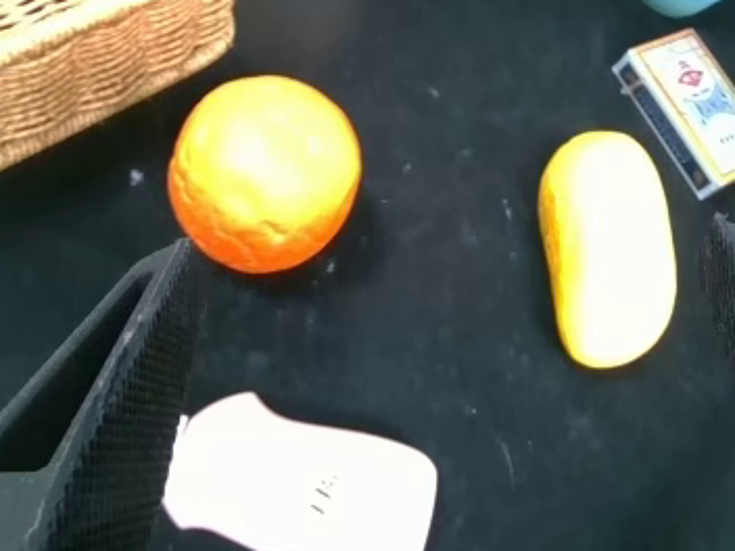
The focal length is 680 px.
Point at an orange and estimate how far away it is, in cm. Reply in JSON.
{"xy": [264, 174], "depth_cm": 23.5}
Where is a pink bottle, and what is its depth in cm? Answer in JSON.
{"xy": [299, 493], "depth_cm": 23.5}
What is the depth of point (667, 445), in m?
0.327
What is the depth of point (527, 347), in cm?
32.1
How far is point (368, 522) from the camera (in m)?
0.239
